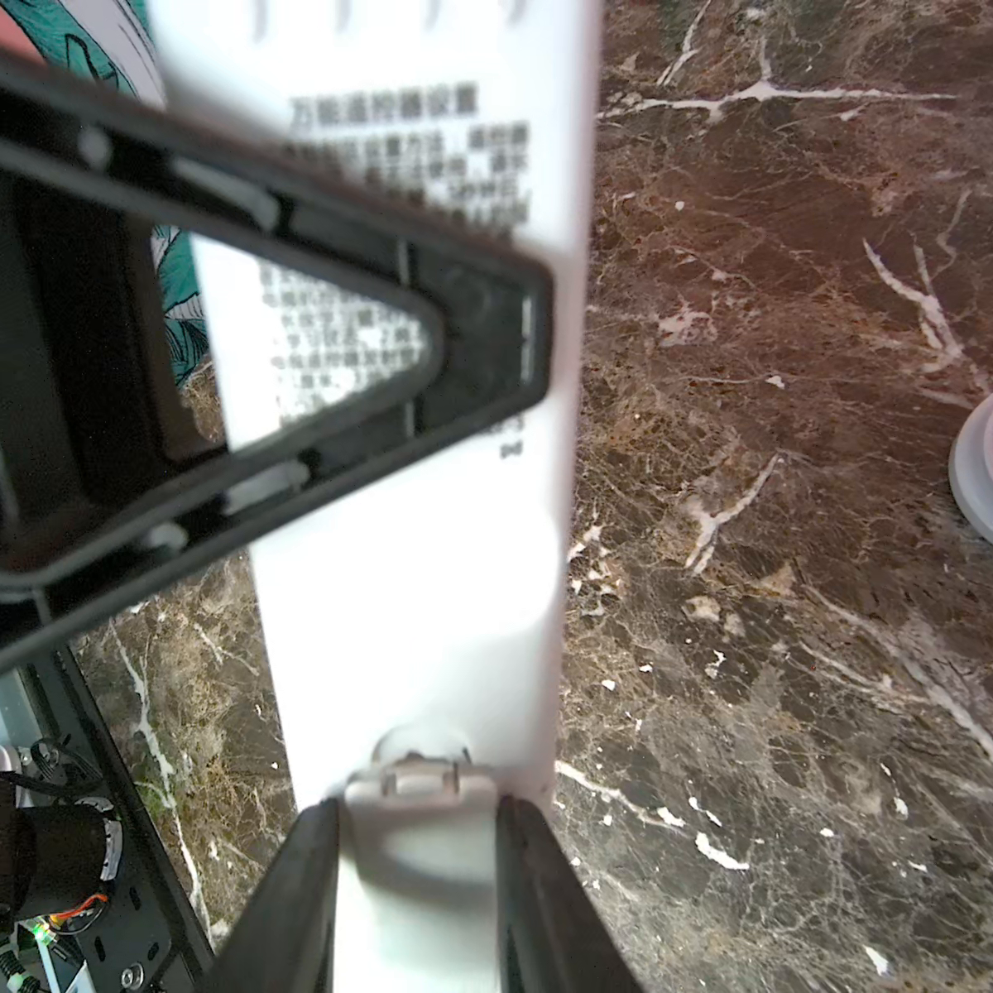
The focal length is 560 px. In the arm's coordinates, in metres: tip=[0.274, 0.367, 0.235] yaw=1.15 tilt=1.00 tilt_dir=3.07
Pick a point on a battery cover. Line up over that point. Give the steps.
Battery cover: at (417, 867)
Spot straight below the gripper: (407, 833)
Gap right in the picture ≈ 0.000 m
Gap up in the picture ≈ -0.004 m
Picture right, in the arm's axes = (cos(yaw), sin(yaw)) = (cos(1.15), sin(1.15)) = (0.408, 0.913)
Picture up, in the arm's axes = (-sin(yaw), cos(yaw)) = (-0.913, 0.408)
Move = gap right × picture right + gap up × picture up = 0.000 × (0.408, 0.913) + (-0.004) × (-0.913, 0.408) = (0.004, -0.002) m
Goal = tip + move = (0.274, 0.367) + (0.004, -0.002) = (0.278, 0.365) m
Distance to move = √(0.004² + (-0.002)²) = 0.004 m
Lined up already (within 0.02 m)? 0.004 < 0.02, so yes
